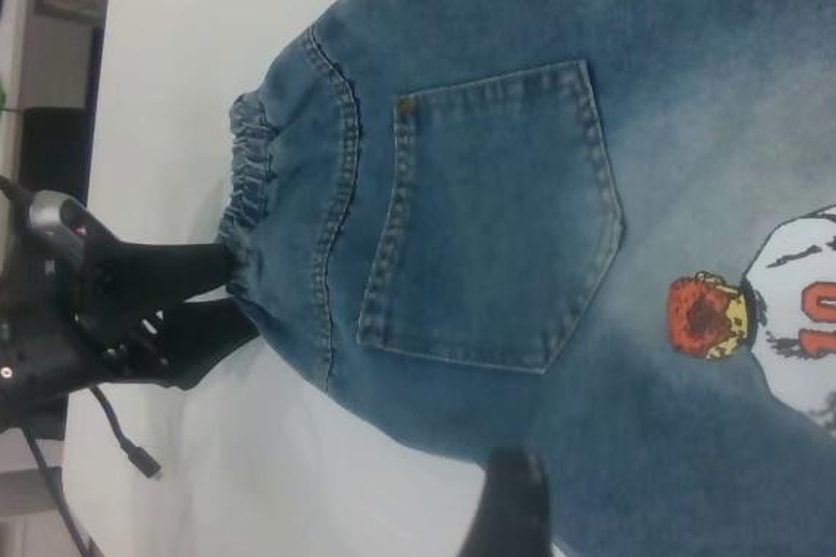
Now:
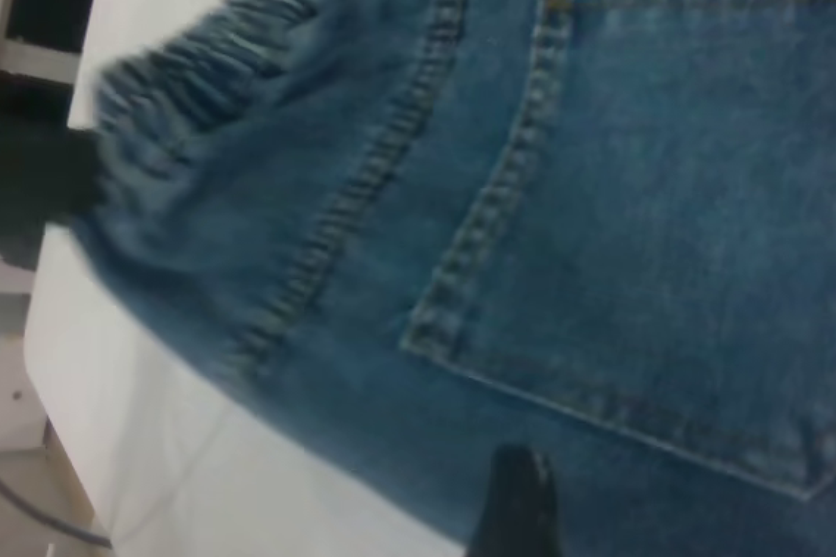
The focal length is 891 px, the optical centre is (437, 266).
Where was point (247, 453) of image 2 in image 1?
[232, 513]
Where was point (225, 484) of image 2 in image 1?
[220, 540]
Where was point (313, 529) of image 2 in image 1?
[279, 552]
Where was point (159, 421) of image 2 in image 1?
[170, 509]
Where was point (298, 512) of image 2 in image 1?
[269, 543]
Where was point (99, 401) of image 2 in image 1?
[125, 509]
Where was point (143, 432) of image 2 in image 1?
[160, 522]
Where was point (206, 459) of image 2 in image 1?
[206, 527]
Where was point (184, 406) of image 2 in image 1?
[186, 493]
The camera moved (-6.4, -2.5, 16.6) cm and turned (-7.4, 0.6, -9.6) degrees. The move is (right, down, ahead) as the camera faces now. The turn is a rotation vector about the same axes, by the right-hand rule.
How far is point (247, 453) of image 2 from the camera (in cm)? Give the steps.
Match in image 1: (232, 513)
Lens distortion: small
Without the rotation = (232, 513) rotated by (7.4, -0.6, 9.6) degrees = (199, 357)
Parallax in y = 357 - 453 = -96 px
Pixels from centre = 357 - 266 = 91 px
Depth = (focal length * move down - pixels from centre * move ahead) / parallax = (891 * (-2.5) - 91 * 16.6) / (-96) = (-2227.5 - 1510.6) / (-96) = -3738.1 / (-96) = 38.9 cm
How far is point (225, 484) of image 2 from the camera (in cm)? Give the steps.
Match in image 1: (220, 540)
Lens distortion: small
Without the rotation = (220, 540) rotated by (7.4, -0.6, 9.6) degrees = (184, 380)
Parallax in y = 380 - 484 = -104 px
Pixels from centre = 380 - 266 = 114 px
Depth = (focal length * move down - pixels from centre * move ahead) / parallax = (891 * (-2.5) - 114 * 16.6) / (-104) = (-2227.5 - 1892.4) / (-104) = -4119.9 / (-104) = 39.6 cm
